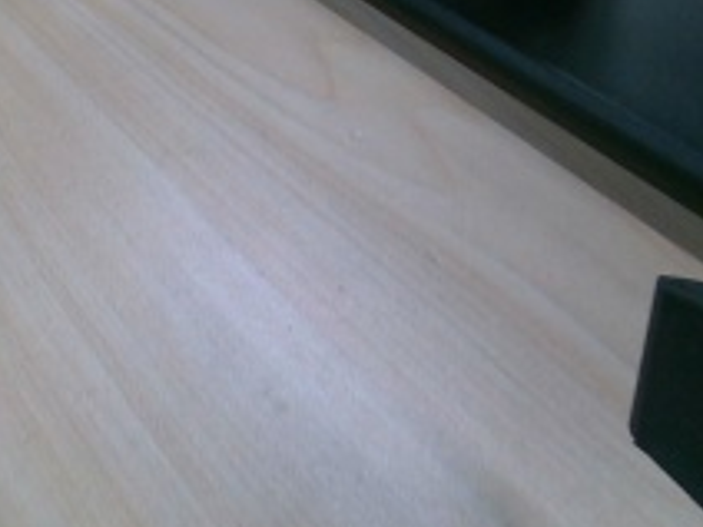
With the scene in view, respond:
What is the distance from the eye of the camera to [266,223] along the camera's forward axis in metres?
0.17

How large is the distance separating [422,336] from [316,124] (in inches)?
2.54

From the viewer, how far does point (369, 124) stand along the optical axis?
186 millimetres

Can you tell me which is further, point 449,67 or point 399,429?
point 449,67

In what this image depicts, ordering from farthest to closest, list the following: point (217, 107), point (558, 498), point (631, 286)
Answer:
1. point (217, 107)
2. point (631, 286)
3. point (558, 498)

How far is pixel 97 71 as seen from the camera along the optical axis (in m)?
0.20

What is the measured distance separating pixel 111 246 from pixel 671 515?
0.12 metres

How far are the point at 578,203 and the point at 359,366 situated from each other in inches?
2.58

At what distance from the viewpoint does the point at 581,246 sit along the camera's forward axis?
0.552 ft

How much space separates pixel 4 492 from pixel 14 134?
0.318 feet

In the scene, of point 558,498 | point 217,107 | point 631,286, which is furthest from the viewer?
point 217,107

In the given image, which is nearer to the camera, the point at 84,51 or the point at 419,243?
the point at 419,243

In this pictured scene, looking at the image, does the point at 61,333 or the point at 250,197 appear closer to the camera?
the point at 61,333

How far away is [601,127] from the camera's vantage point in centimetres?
17.5

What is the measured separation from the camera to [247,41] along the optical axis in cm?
20.3

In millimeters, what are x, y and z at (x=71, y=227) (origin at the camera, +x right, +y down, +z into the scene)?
(-68, -9, 166)

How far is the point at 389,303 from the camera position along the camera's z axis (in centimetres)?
15.8

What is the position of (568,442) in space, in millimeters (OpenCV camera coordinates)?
(40, 34, 144)

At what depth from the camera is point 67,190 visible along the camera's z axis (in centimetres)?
17.2

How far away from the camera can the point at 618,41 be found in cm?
19.1

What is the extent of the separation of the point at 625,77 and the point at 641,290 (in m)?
0.05

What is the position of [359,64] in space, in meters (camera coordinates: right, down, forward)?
(0.002, -0.054, 0.198)

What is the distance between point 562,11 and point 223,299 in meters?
0.12
